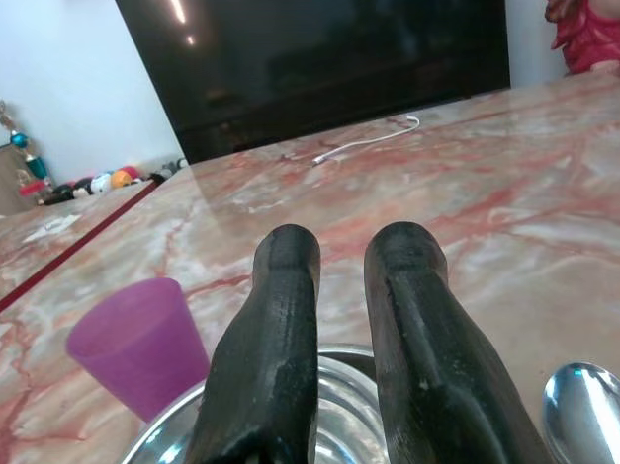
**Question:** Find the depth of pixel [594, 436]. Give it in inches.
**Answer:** 6.9 inches.

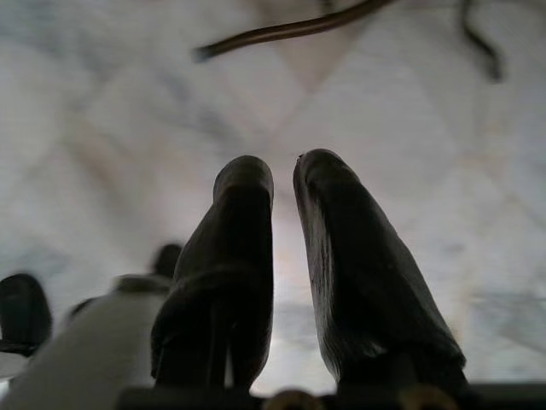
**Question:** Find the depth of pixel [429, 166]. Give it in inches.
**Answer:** 30.0 inches.

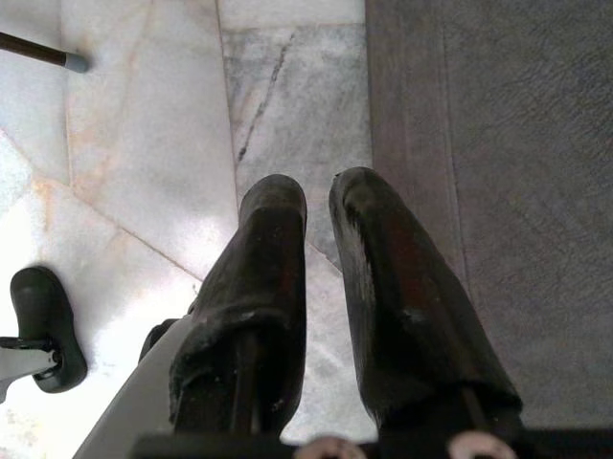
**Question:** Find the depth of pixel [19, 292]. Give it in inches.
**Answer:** 23.8 inches.

